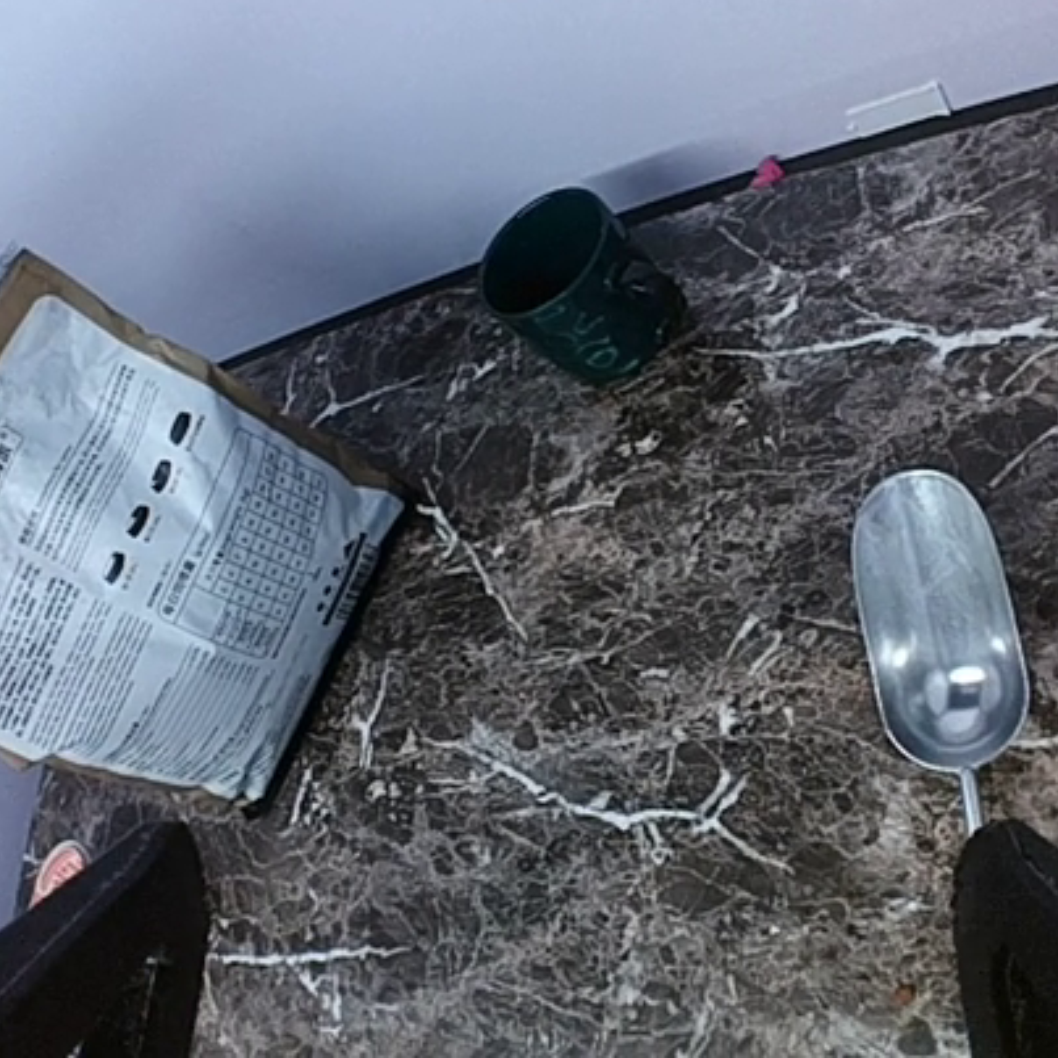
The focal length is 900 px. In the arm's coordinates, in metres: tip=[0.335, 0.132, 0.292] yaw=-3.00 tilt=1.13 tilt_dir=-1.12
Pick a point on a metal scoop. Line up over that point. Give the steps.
Metal scoop: at (935, 613)
Spot straight below the gripper: (983, 906)
Error right in the image ≈ 0.006 m (measured in the arm's xy plane; from this camera angle, the point appears left of the landing spot)
Error up in the image ≈ 0.108 m
Image right, in the arm's axes = (cos(yaw), sin(yaw)) = (cos(-3.00), sin(-3.00)) = (-0.990, -0.141)
Image up, in the arm's axes = (-sin(yaw), cos(yaw)) = (0.141, -0.990)
Move = error right × image right + error up × image up = 0.006 × (-0.990, -0.141) + 0.108 × (0.141, -0.990) = (0.009, -0.108) m
New position = tip + move = (0.335, 0.132) + (0.009, -0.108) = (0.344, 0.024) m
Distance to move = √(0.009² + (-0.108)²) = 0.108 m
Lined up before moving (within 0.02 m)? 0.108 ≥ 0.02, so no
